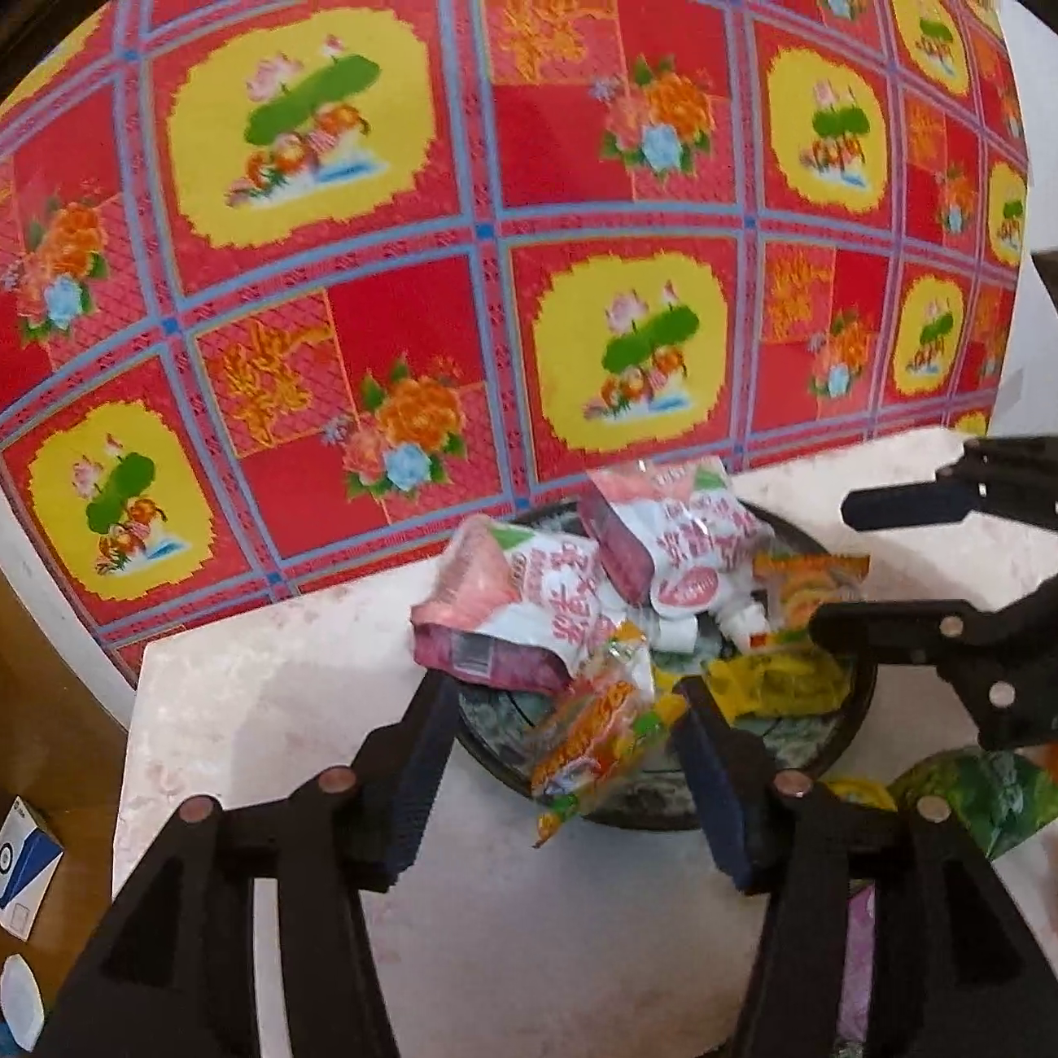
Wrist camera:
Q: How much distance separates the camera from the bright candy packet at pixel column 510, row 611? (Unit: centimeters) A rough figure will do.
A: ~16 centimeters
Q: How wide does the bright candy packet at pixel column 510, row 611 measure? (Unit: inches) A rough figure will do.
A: ~2 inches
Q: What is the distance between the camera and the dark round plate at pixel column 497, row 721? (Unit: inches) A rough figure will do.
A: ~6 inches
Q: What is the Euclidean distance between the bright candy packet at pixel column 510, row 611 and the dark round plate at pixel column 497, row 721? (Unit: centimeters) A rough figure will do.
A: ~4 centimeters
